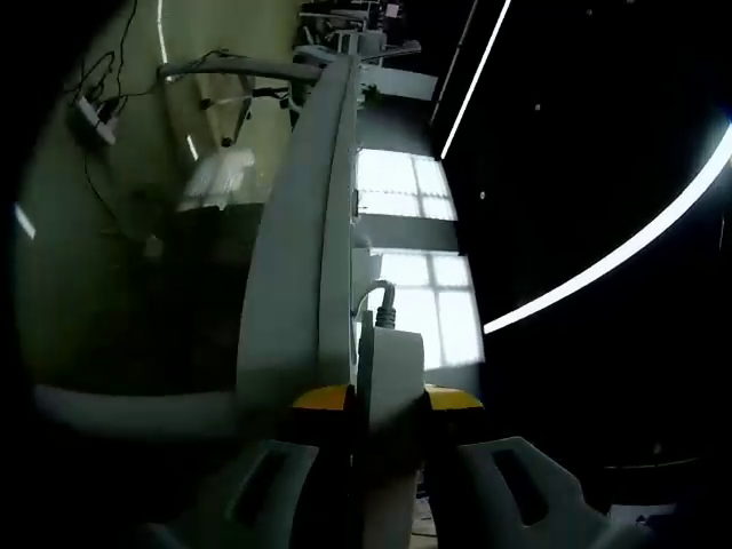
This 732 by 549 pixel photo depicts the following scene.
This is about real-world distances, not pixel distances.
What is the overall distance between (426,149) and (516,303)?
381.1cm

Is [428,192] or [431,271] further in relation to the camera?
[428,192]

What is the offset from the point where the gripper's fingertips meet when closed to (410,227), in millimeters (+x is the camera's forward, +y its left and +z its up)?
(3412, -419, 775)

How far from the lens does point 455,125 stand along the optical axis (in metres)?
3.471

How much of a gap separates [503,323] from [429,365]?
1.002 metres

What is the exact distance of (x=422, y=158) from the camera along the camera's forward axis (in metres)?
4.514

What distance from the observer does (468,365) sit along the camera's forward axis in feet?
9.030

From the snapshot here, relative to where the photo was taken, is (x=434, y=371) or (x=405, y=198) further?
(x=405, y=198)

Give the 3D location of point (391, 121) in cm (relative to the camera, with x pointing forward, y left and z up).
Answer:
(493.6, -22.7, 369.5)

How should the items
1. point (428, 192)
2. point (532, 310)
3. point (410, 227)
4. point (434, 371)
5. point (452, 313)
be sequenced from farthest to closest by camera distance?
point (428, 192)
point (410, 227)
point (452, 313)
point (434, 371)
point (532, 310)

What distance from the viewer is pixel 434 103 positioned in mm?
4743

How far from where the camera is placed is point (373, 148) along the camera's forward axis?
4.381 m

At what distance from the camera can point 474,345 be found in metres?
2.872

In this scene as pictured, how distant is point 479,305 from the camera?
311.3cm

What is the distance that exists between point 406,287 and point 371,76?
4.720 meters

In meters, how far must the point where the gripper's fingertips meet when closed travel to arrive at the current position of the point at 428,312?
2.941

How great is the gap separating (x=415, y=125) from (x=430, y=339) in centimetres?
501.2

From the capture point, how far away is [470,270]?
133.77 inches

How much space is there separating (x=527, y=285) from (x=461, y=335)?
1057 mm

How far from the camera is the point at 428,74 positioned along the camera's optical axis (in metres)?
3.987

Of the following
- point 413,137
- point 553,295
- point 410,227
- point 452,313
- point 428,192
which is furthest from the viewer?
point 413,137

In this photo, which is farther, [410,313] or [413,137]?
[413,137]

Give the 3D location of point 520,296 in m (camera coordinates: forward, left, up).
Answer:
(2.550, -1.673, -0.258)

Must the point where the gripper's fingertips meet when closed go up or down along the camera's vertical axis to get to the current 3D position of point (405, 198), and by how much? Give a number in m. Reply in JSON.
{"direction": "up", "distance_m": 1.339}

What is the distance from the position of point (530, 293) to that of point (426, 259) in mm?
1514

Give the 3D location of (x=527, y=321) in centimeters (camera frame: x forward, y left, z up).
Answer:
(241.0, -170.6, -54.5)
